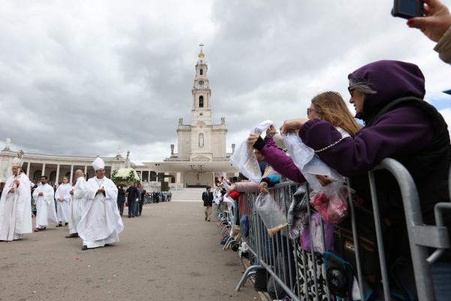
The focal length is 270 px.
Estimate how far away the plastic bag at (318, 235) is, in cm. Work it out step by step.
Edge pixels: (316, 212), (316, 252)
Real size ≈ 28.6 cm
Size in pixels = 252 − 212 = 40 px
Distance = focal length × real size ÷ size in pixels = 270 × 28.6 ÷ 40 = 193.1 cm
